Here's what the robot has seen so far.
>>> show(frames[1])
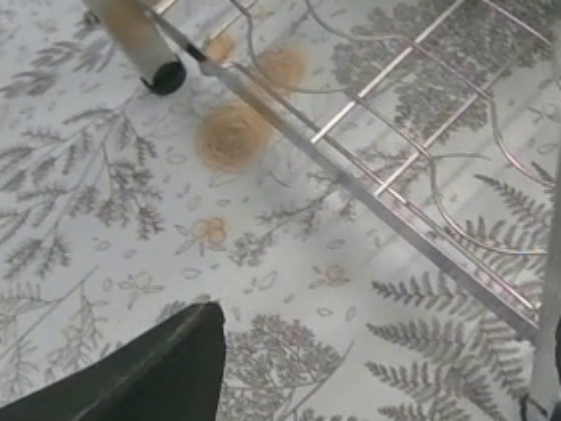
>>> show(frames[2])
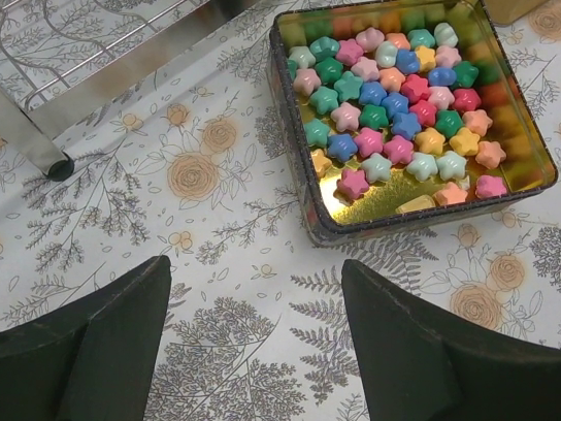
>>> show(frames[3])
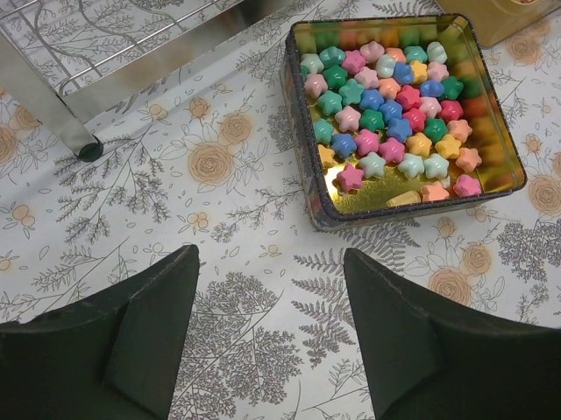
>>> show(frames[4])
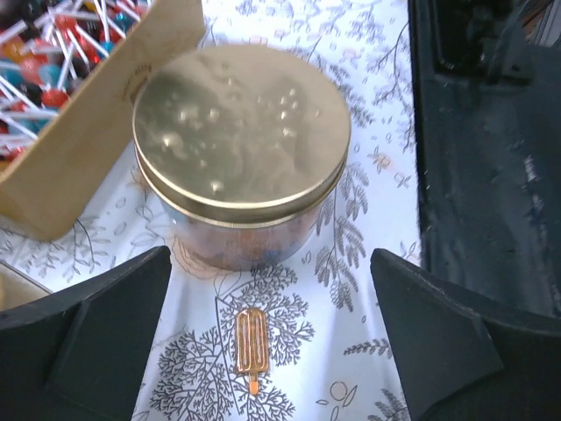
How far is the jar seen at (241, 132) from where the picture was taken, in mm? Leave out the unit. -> 122
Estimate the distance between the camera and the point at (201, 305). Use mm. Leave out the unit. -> 160
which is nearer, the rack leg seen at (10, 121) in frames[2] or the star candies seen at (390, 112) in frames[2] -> rack leg
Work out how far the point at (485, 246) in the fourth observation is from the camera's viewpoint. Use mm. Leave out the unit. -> 184
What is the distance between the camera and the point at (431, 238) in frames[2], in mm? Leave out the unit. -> 319
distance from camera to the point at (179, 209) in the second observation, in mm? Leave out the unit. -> 305
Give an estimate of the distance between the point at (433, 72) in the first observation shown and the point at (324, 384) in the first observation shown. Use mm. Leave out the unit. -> 165
